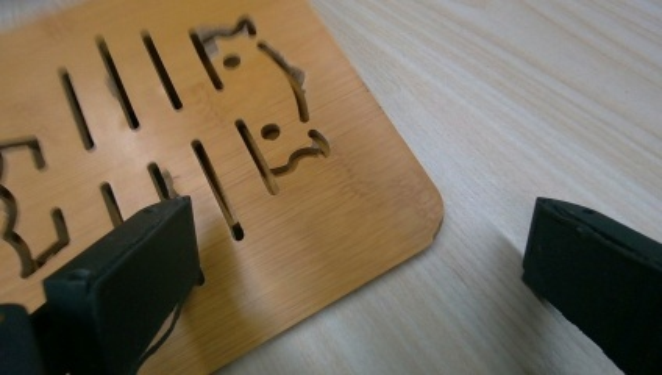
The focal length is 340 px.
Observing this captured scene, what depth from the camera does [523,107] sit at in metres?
0.123

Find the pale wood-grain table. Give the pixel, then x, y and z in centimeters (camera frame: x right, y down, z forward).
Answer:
(548, 94), at (8.0, -3.4, 12.4)

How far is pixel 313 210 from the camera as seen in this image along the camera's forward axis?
0.102 metres

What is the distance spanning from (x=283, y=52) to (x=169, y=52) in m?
0.043

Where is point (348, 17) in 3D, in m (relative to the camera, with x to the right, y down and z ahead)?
(0.008, -0.077, 0.154)

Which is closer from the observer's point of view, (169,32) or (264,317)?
(264,317)

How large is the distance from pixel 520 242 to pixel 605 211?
2.8 centimetres

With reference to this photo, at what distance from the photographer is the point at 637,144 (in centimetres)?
11.1

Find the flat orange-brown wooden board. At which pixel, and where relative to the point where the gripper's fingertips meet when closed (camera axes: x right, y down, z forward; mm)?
[236, 157], offset (-39, -16, -3)

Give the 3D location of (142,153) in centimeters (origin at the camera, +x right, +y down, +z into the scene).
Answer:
(-6.3, -1.1, 11.3)

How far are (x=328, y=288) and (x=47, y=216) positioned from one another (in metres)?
0.092

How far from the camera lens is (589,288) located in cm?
6.7

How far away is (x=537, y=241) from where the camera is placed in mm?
79

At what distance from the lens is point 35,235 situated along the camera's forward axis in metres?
0.096

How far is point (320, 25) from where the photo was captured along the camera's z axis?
0.125m

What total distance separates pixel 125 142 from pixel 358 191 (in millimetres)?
81

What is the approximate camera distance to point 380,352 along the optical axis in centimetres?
9.1

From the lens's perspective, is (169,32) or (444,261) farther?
(169,32)
